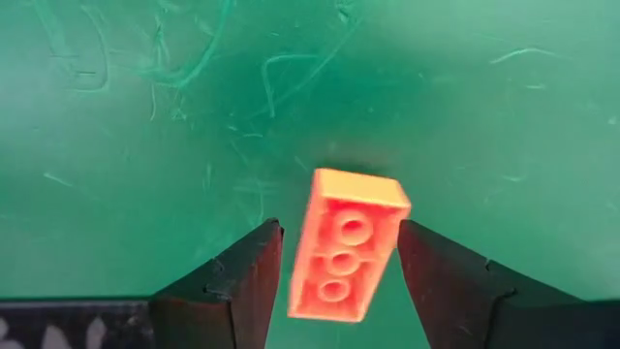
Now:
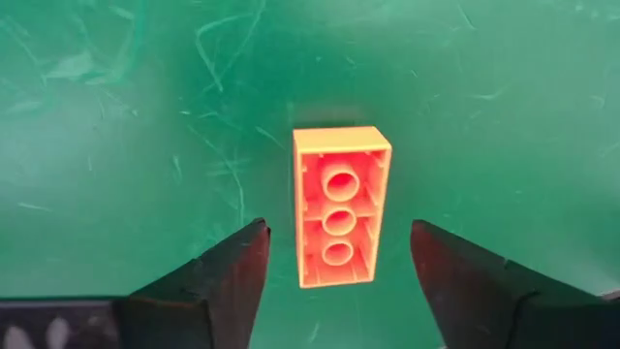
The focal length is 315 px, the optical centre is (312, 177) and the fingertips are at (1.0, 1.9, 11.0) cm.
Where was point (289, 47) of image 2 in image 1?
[346, 94]
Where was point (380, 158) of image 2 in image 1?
[395, 215]
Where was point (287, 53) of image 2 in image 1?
[343, 98]
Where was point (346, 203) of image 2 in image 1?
[353, 247]
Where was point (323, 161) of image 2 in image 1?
[342, 207]
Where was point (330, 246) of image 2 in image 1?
[329, 283]
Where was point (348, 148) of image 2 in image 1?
[368, 200]
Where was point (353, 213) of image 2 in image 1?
[357, 258]
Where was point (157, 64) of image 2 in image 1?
[221, 80]
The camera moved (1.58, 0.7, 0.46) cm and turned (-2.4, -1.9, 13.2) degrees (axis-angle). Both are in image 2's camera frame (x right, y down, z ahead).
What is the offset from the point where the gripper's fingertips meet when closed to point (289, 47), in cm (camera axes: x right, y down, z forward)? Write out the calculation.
In image 1: (346, 94)
Lens distortion: small
Corrected for the turn = (346, 94) rotated by (2.4, 1.9, -13.2) degrees = (335, 73)
Shift in x = 335 - 289 = 46 px
Pixels from centre = 335 - 312 = 23 px
Depth = (focal length × move right - pixels from centre × move ahead) / shift = (315 × 1.58 - 23 × 0.46) / 46 = (497.7 - 10.58) / 46 = 487.12 / 46 = 10.6 cm
Right of the camera = (x - centre x) × depth / focal length = (289 - 312) × 10.6 / 315 = -0.8 cm
Down from the camera = (y - centre y) × depth / focal length = (47 - 177) × 10.6 / 315 = -4.4 cm
From the fingertips = (right, down, depth) - fingertips = (-0.8, -4.4, 10.6) - (1.0, 1.9, 11.0) = (-1.8, -6.3, -0.4) cm
Between the fingers? no
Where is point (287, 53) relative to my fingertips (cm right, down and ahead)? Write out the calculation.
In image 1: (343, 98)
Lens distortion: small
Corrected for the turn = (343, 98) rotated by (2.4, 1.9, -13.2) degrees = (333, 77)
Shift in x = 333 - 287 = 46 px
Pixels from centre = 333 - 312 = 21 px
Depth = (focal length × move right - pixels from centre × move ahead) / shift = (315 × 1.58 - 21 × 0.46) / 46 = (497.7 - 9.66) / 46 = 488.04 / 46 = 10.6 cm
Right of the camera = (x - centre x) × depth / focal length = (287 - 312) × 10.6 / 315 = -0.8 cm
Down from the camera = (y - centre y) × depth / focal length = (53 - 177) × 10.6 / 315 = -4.2 cm
From the fingertips = (right, down, depth) - fingertips = (-0.8, -4.2, 10.6) - (1.0, 1.9, 11.0) = (-1.8, -6.1, -0.4) cm
Between the fingers? no
